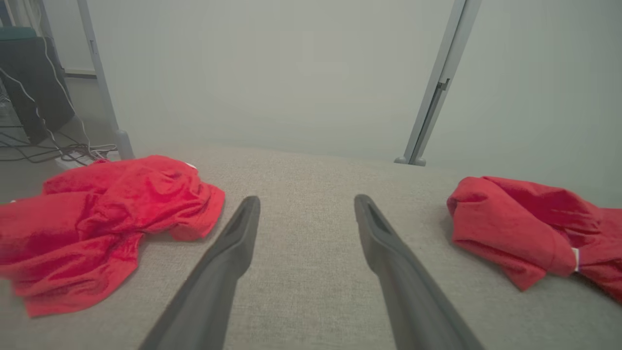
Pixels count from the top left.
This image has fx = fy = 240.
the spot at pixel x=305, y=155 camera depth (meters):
0.46
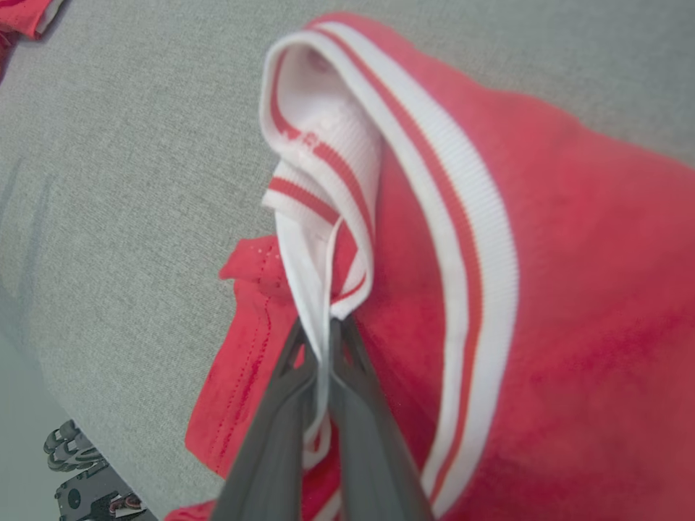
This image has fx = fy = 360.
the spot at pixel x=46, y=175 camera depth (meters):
0.21
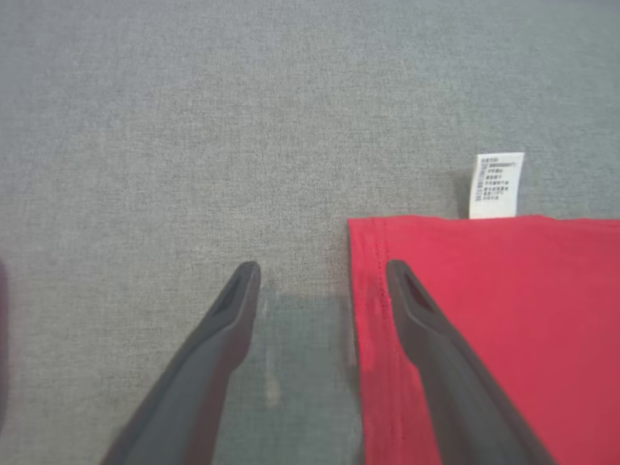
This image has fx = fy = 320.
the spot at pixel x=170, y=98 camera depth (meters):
0.18
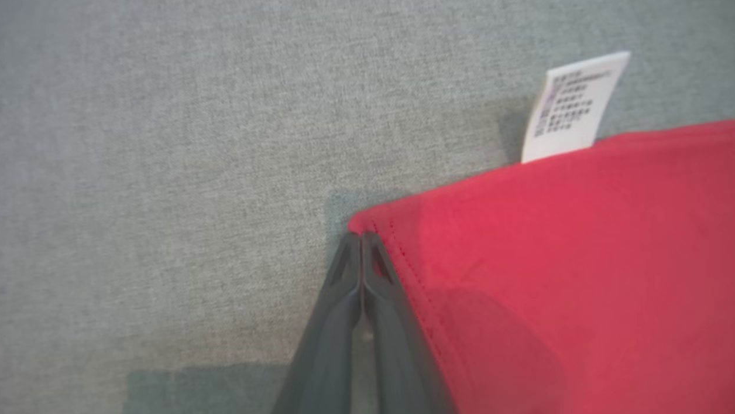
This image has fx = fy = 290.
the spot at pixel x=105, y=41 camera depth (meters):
0.11
